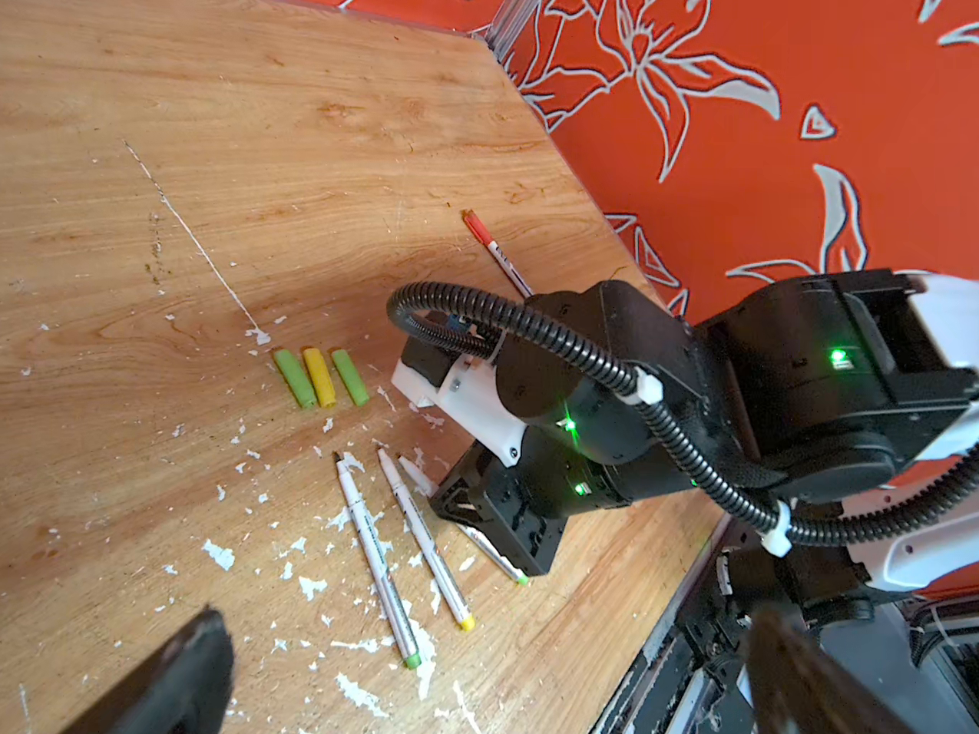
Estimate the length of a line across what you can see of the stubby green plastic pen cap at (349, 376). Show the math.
True span ≈ 4.4 cm
Edge pixels: (336, 349), (363, 404)
Span in the image = √((363 − 336)² + (404 − 349)²) = 61 px
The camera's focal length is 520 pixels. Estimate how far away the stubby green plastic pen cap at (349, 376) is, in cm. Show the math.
Depth = focal length × true span ÷ span in the image = 520 × 4.4 ÷ 61 = 37.5 cm
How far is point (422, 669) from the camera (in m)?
0.327
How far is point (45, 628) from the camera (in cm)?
24.4
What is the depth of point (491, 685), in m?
0.347
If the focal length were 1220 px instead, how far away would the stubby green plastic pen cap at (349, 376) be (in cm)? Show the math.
Depth = focal length × true span ÷ span in the image = 1220 × 4.4 ÷ 61 = 88.0 cm
